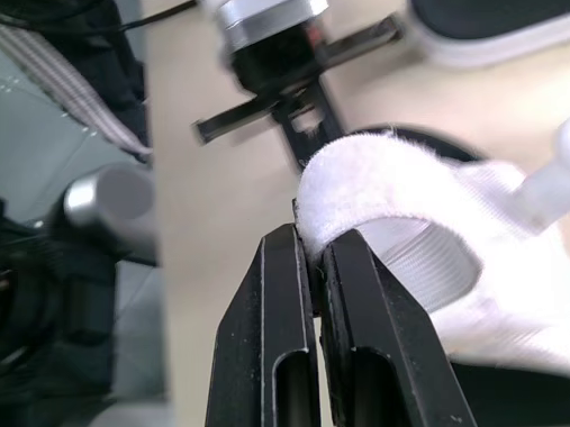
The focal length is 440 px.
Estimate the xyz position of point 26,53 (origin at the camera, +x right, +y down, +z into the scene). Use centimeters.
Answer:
(-46.1, -28.6, 76.7)

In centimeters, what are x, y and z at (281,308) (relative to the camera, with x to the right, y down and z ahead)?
(-0.1, 1.5, 6.8)

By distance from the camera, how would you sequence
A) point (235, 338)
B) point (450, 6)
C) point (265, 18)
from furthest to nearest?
point (450, 6) > point (265, 18) > point (235, 338)

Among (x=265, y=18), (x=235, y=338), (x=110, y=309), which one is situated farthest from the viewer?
(x=110, y=309)

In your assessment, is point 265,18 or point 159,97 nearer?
point 265,18

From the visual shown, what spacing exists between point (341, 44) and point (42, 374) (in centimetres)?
32.1

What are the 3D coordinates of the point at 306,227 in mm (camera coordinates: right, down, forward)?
(4, 3, 85)

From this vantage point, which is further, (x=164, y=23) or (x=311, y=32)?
(x=164, y=23)

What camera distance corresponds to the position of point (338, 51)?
0.218 meters

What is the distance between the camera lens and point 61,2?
30.6cm

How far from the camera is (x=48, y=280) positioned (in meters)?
0.353

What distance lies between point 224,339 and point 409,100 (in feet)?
0.755

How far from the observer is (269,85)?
220mm

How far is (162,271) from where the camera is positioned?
0.275 meters

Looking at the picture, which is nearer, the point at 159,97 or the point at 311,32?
the point at 311,32

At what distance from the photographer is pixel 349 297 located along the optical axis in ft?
0.229

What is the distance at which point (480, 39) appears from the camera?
0.249 meters

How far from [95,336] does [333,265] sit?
0.341 meters

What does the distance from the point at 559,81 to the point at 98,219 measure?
379 mm

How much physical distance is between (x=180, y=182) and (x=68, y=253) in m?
0.165

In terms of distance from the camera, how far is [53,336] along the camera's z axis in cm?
34.0

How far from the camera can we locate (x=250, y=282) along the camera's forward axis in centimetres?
7.5

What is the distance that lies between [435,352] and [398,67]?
0.799 feet
